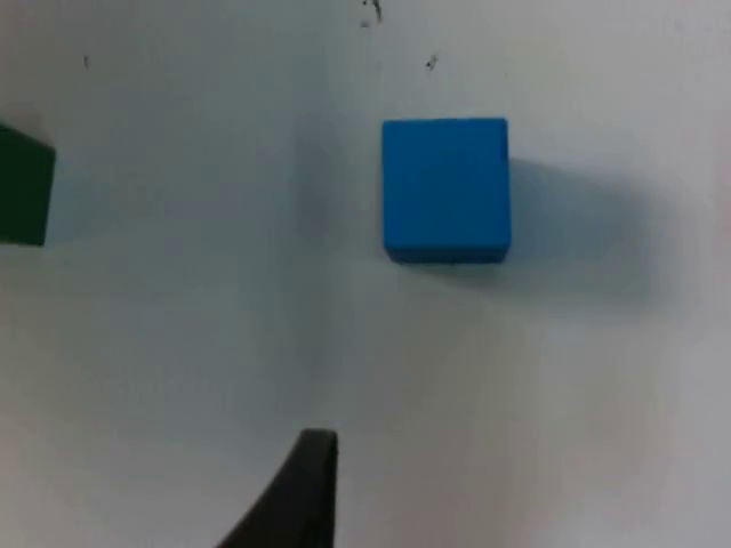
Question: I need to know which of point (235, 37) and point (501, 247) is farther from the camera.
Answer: point (235, 37)

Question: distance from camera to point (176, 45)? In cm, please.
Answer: 35.2 centimetres

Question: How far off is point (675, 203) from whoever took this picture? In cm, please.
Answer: 30.8 centimetres

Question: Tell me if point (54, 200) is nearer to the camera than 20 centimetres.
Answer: no

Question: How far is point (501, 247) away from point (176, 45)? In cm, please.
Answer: 20.0 centimetres

